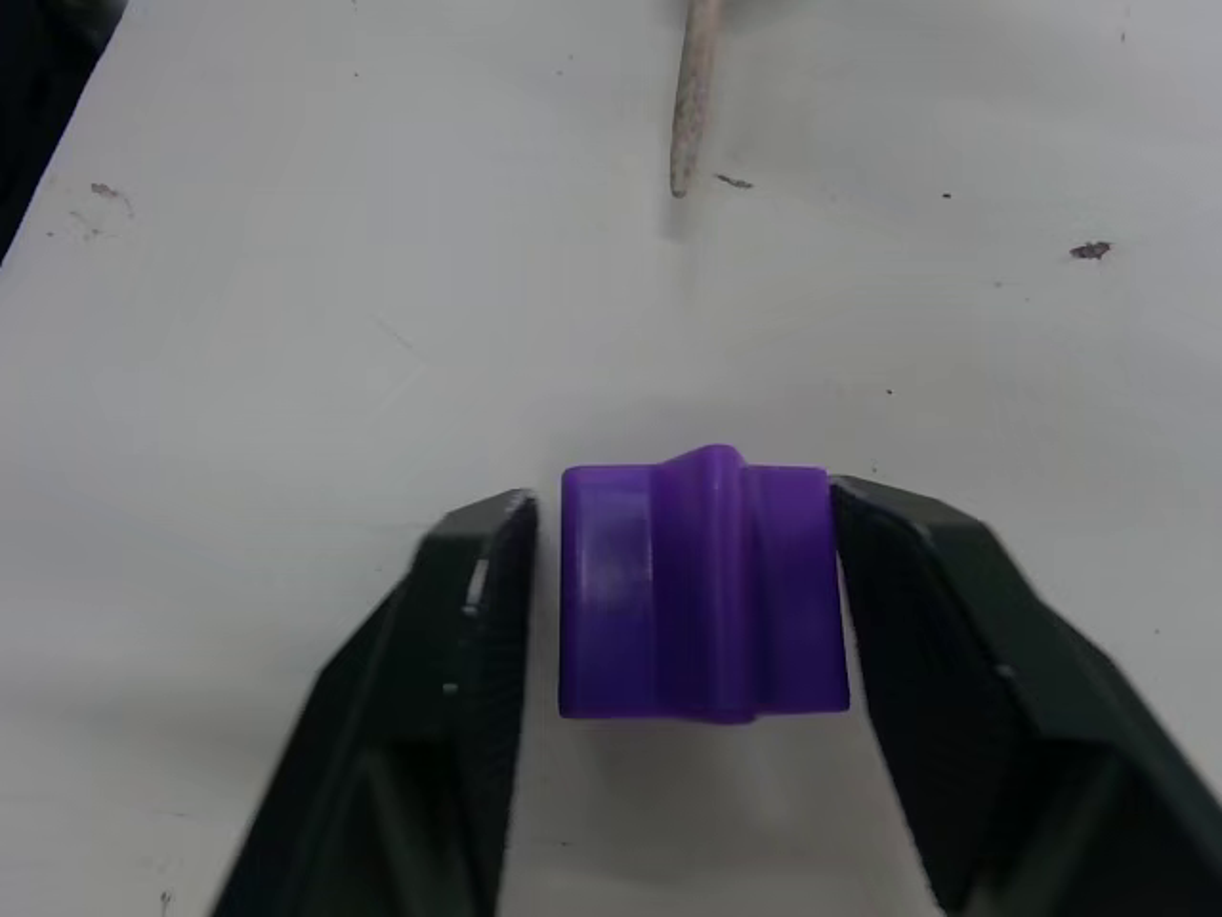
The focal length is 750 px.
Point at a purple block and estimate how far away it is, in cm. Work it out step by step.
Location: (697, 558)
Edges: (562, 584), (837, 584)
Apparent span = 837 - 562 = 275 px
Physical span ≈ 3.2 cm
Depth = focal length * physical span / apparent span = 750 * 3.2 / 275 = 8.7 cm
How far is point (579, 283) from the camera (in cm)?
11.3
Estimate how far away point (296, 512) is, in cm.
10.1
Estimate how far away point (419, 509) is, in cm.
10.3
